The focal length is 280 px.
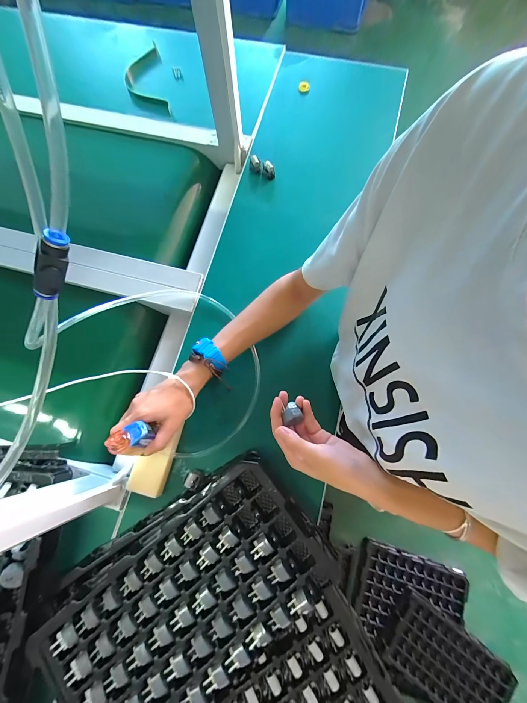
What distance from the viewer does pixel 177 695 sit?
1.079ft

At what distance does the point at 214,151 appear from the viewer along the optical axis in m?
0.619

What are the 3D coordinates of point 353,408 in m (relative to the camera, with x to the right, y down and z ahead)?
(0.120, 0.076, 0.369)

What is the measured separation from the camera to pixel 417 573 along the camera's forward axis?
1.015 metres

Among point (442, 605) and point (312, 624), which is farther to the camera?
point (442, 605)

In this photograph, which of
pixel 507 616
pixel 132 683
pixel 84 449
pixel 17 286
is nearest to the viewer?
pixel 132 683

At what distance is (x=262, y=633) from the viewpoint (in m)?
0.353

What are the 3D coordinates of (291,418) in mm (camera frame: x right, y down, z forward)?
(33, 79, 325)

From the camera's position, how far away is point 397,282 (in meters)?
0.264

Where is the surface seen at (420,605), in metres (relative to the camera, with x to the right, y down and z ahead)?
(0.550, 0.888, 0.968)

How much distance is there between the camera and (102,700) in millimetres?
332

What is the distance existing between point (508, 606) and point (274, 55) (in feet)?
6.312

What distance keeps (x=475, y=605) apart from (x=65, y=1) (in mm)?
3453

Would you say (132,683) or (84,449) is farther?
(84,449)

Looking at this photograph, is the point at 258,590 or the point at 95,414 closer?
the point at 258,590

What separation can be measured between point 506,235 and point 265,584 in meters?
0.446

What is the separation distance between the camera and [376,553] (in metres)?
1.028

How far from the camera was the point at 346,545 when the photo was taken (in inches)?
40.78

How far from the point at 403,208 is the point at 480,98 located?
0.239 ft

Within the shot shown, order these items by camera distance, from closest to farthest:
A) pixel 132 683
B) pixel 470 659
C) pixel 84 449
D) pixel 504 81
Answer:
pixel 504 81
pixel 132 683
pixel 84 449
pixel 470 659

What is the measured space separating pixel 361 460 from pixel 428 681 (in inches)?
47.36

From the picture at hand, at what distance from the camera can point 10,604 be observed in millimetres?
359

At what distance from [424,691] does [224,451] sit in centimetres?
121.5
